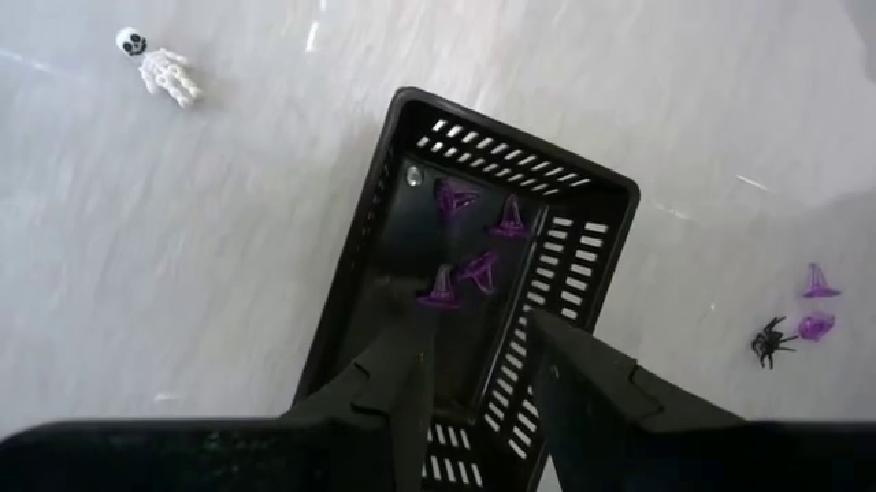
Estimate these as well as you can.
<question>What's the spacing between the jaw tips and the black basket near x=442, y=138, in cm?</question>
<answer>About 10.7cm straight-line.</answer>
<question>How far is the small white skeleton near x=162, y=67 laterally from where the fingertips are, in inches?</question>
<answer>Looks like 4.9in left.</answer>
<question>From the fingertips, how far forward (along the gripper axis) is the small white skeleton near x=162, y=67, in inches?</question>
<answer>Close to 3.9in.</answer>
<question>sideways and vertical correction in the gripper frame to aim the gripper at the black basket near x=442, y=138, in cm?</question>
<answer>You'd move 1.0cm left and 3.5cm up.</answer>
